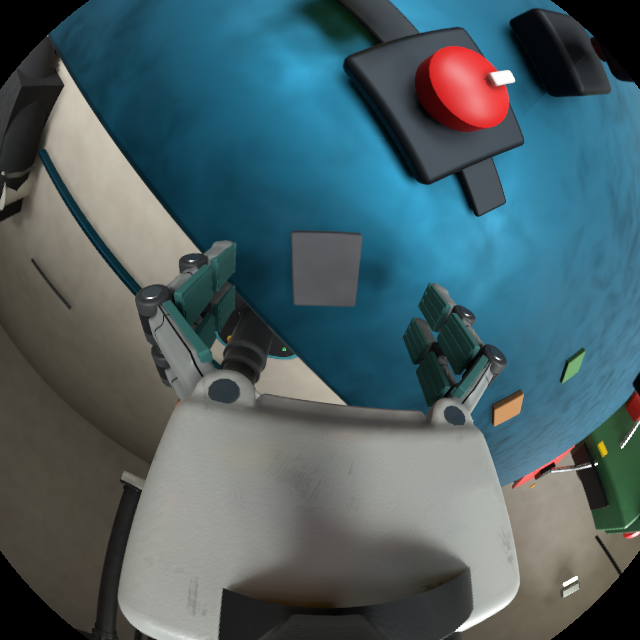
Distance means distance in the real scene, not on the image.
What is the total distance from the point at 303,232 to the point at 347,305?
67 mm

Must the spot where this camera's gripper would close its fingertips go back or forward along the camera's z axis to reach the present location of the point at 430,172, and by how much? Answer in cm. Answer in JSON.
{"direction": "back", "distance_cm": 3.2}

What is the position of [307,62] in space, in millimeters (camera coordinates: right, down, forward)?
(-8, -166, 88)

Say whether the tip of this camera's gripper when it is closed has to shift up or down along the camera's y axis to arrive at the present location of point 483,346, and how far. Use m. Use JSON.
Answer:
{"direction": "down", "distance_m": 0.029}

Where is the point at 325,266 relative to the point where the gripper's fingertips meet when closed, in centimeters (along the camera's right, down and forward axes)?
(-0.2, -2.2, 2.2)

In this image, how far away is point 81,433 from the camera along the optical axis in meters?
2.69

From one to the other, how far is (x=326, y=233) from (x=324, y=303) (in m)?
0.06

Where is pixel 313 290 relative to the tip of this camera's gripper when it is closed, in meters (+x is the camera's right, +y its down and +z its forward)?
(-0.011, -0.006, 0.034)

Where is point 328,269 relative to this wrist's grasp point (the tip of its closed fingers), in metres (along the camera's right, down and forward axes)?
(0.000, -0.021, 0.023)

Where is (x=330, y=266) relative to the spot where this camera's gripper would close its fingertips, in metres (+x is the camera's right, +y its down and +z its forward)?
(0.002, -0.022, 0.022)

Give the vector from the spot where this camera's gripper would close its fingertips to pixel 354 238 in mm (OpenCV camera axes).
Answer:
(18, -40, 8)

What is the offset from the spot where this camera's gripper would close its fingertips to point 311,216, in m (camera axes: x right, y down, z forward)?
(-0.012, -0.056, 0.008)

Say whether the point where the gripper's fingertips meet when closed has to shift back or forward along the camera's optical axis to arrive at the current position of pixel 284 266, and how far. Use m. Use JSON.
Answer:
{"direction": "forward", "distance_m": 0.031}

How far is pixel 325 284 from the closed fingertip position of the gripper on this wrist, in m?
0.03

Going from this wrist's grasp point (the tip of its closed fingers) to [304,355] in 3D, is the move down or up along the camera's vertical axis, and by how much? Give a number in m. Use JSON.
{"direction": "down", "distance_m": 0.052}

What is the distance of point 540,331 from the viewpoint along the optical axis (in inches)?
8.26

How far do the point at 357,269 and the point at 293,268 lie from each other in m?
0.05

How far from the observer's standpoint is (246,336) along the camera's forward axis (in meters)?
0.80

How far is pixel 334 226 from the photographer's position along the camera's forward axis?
6.28 inches

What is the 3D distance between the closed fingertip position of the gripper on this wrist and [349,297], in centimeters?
4.0
